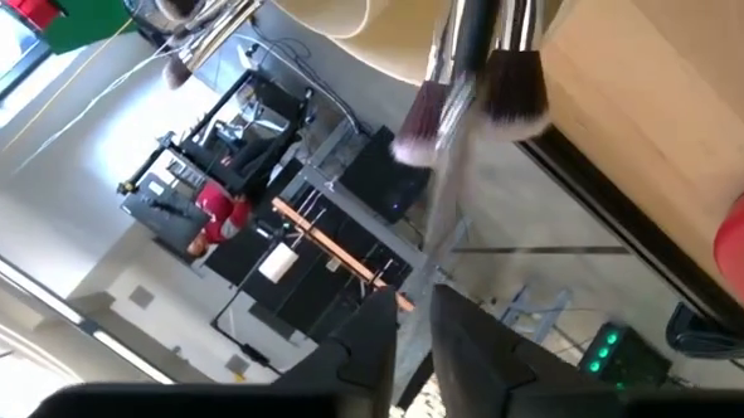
Estimate the left/right move needed to align the gripper with the makeup brush near (516, 121).
a. 2.8 cm to the right b. 2.8 cm to the left
a
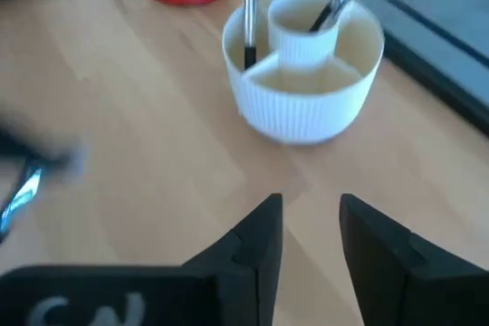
Estimate the left/right move needed to align the gripper with the silver ferrule near (248, 26).
a. 5.2 cm to the left b. 5.2 cm to the right
a
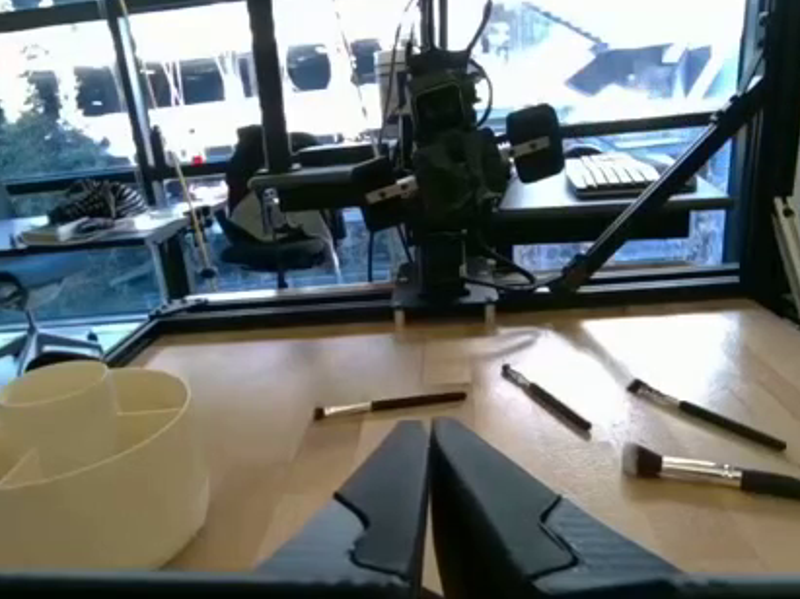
Estimate the left/right move needed to align the gripper with the cup near (57, 405).
a. 18.5 cm to the right b. 18.5 cm to the left
b
